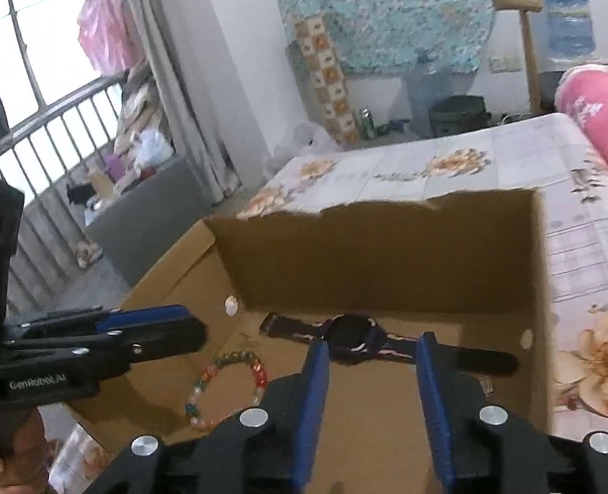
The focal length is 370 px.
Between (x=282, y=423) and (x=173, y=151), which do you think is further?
(x=173, y=151)

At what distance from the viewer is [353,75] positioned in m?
2.026

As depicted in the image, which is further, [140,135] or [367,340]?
[140,135]

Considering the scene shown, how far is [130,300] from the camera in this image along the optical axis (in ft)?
0.943

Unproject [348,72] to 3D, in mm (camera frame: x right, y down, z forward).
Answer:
(233, -1043, 2024)

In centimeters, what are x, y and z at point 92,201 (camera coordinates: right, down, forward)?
(-105.0, -22.5, 159.2)

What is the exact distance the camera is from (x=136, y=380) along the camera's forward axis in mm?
281

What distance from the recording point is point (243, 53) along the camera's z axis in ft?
5.654

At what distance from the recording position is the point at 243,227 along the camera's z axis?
1.100 ft

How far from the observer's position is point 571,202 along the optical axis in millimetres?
322

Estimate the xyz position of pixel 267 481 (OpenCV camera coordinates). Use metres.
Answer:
(-0.009, 0.047, 0.065)

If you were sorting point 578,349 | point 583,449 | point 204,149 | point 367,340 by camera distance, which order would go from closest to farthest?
1. point 583,449
2. point 578,349
3. point 367,340
4. point 204,149

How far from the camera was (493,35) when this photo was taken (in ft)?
5.005

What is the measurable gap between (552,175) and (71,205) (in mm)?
2758

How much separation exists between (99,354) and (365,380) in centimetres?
19.8

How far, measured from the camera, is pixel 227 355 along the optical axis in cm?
34.8

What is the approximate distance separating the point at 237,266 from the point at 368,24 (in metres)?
1.946

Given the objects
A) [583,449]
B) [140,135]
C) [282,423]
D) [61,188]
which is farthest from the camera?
[61,188]

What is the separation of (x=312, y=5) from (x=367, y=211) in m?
2.105

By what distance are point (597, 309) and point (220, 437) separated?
279mm

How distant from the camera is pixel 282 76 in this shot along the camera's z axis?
201.8 centimetres

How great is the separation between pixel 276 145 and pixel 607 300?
174.6 cm

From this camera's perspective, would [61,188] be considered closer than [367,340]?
No
